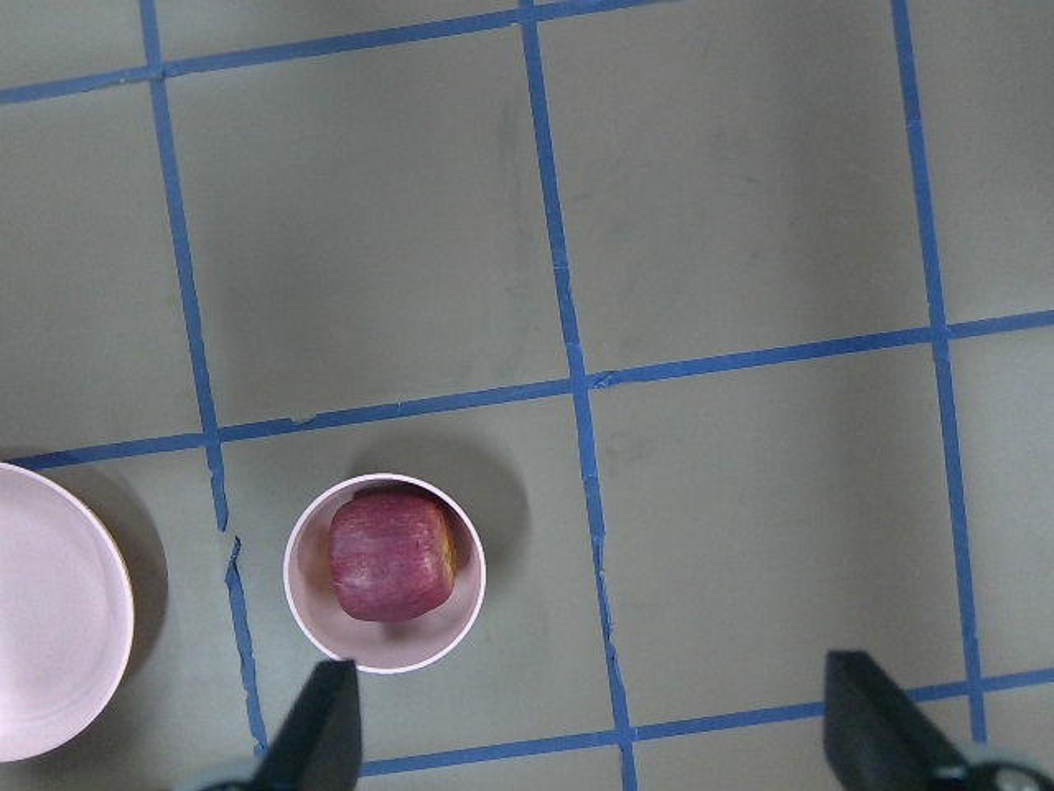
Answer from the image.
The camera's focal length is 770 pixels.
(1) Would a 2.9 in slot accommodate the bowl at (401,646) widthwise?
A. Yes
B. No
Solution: B
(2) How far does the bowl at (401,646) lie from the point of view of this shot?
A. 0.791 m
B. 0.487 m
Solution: B
